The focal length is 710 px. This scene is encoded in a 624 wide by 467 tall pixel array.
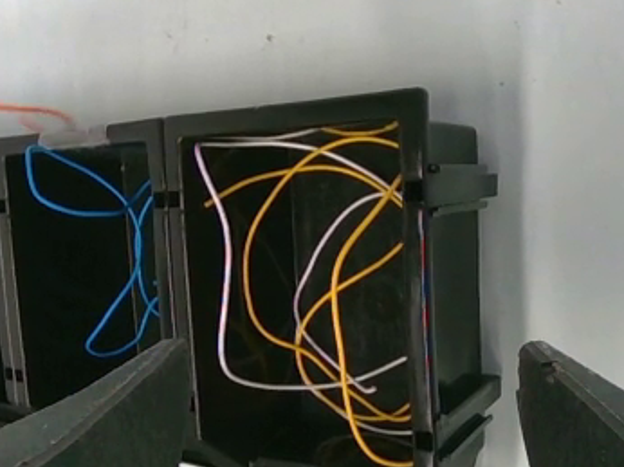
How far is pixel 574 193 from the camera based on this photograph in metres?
0.29

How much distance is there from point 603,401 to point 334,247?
253mm

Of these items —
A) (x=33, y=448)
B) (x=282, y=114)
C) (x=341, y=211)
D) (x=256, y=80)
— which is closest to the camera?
(x=33, y=448)

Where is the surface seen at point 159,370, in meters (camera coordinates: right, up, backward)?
(-0.027, -0.024, -0.125)

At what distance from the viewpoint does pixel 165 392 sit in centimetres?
12.9

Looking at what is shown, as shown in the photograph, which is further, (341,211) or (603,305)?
(341,211)

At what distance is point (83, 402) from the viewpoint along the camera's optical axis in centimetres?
10.5

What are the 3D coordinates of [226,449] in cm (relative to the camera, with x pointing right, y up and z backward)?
(-3.9, -9.9, -31.9)

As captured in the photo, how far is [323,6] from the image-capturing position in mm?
349

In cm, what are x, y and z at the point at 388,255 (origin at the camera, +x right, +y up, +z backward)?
(3.6, -1.0, -33.0)

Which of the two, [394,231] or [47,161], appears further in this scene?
[47,161]

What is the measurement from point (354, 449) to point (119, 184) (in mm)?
191

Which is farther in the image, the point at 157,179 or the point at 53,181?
the point at 53,181

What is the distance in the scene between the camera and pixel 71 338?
0.40m

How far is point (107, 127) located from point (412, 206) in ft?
0.51

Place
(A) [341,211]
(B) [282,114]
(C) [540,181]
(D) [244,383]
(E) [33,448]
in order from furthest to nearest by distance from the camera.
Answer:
(A) [341,211] > (D) [244,383] > (C) [540,181] > (B) [282,114] > (E) [33,448]

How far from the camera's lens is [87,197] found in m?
0.40

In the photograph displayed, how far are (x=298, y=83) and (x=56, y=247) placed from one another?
15.7 centimetres

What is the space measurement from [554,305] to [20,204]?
269 millimetres

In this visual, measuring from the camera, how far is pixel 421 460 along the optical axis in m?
0.25

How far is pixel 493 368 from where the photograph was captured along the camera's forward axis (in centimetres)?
31.2

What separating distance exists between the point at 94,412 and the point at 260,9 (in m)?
0.30

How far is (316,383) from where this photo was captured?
35.6cm
